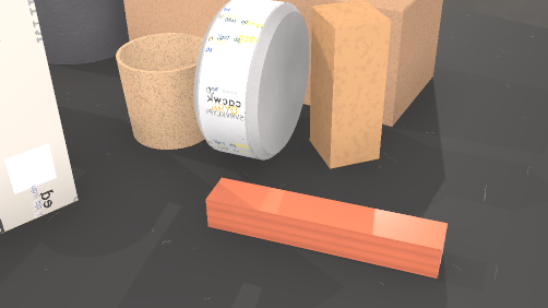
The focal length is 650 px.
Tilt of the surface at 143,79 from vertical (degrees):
3
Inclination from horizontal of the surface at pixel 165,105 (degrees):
86
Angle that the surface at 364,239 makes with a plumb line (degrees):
1
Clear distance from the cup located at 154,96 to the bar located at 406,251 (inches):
2
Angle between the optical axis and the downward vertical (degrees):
57
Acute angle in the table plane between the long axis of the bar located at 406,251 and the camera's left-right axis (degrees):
20
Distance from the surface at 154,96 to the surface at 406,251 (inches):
6
